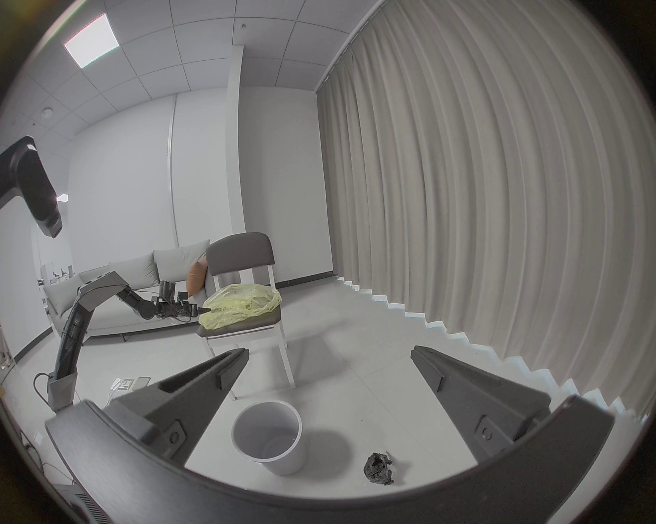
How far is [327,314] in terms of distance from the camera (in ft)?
5.139

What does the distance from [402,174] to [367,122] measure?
2.418ft

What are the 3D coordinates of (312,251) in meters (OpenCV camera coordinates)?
(-0.217, -0.149, 2.448)

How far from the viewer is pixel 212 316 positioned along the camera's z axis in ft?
2.085

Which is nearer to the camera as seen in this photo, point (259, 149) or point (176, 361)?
point (176, 361)

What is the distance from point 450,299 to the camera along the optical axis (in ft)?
3.290

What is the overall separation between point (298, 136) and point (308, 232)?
55.05 inches

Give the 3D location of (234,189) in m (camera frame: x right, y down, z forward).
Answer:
(-0.802, -0.630, 1.351)

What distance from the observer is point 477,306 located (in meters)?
0.827

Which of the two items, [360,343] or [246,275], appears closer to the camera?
[360,343]

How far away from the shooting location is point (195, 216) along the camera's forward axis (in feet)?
5.911

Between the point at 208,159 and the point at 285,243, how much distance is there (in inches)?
58.18

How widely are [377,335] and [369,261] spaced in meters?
0.841

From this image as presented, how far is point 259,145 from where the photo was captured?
78.37 inches

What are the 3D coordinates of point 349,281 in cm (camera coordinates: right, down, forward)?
(28.0, 24.6, 224.0)

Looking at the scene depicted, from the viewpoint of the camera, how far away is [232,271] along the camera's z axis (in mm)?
938

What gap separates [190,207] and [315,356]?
7.067 feet

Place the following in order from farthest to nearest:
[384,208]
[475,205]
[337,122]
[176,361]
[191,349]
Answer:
[337,122]
[384,208]
[191,349]
[176,361]
[475,205]

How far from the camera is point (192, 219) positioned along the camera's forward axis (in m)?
1.793

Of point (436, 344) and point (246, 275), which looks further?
point (246, 275)

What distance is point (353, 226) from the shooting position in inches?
76.20

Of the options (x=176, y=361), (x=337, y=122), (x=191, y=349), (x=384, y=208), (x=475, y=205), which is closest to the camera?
(x=475, y=205)

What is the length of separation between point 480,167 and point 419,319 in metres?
1.131
